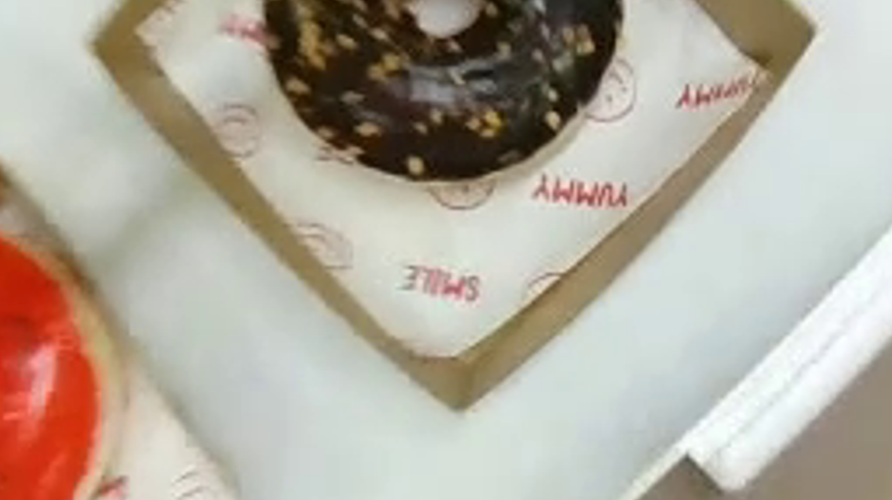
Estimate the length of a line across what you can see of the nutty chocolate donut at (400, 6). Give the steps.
True size: about 9.0 cm
Edges: (264, 6), (620, 6)
Size in the image = 620 - 264 = 356 px
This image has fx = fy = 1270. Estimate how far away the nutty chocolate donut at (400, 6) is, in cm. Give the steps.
Distance from the camera = focal length * true size / size in the image = 1270 * 9.0 / 356 = 32.1 cm
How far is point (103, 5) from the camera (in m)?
0.366
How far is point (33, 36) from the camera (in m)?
0.370
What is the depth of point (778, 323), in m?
0.306
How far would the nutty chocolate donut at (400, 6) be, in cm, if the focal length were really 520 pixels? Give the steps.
Distance from the camera = focal length * true size / size in the image = 520 * 9.0 / 356 = 13.1 cm
